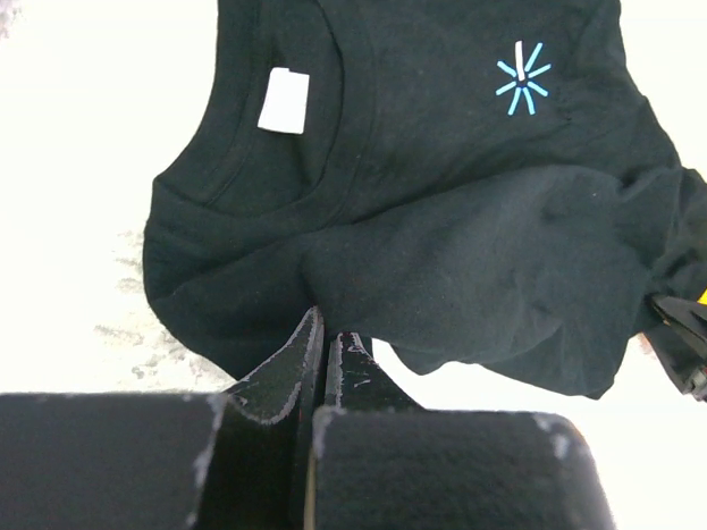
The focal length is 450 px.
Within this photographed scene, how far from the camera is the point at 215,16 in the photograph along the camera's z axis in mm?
225

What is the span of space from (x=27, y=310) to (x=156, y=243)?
0.068 m

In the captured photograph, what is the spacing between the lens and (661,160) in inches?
15.82

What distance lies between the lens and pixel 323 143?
0.263 meters

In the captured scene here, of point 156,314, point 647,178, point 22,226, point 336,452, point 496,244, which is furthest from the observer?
point 647,178

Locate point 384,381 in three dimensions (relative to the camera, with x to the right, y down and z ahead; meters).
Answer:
(0.006, 0.023, 0.088)

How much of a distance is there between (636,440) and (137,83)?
25.42 inches

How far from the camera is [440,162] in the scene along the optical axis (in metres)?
0.299

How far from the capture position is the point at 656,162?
40.0 centimetres

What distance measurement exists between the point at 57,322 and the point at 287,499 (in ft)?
0.699

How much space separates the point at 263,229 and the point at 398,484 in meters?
0.232

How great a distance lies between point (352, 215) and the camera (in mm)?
277

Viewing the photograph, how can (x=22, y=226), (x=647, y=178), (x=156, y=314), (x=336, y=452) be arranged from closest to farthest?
(x=336, y=452)
(x=22, y=226)
(x=156, y=314)
(x=647, y=178)

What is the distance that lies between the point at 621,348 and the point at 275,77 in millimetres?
389

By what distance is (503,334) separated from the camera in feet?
1.017

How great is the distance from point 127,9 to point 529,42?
26.5 cm

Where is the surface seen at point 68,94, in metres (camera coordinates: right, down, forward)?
(-0.132, -0.079, 0.203)

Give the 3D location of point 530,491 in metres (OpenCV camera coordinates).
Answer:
(0.012, 0.015, 0.030)

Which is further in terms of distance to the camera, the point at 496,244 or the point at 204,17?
the point at 496,244

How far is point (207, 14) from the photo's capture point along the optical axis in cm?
22.3

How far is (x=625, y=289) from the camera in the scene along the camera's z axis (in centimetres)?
42.3

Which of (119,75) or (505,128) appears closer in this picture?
(119,75)

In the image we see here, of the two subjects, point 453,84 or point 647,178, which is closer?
point 453,84
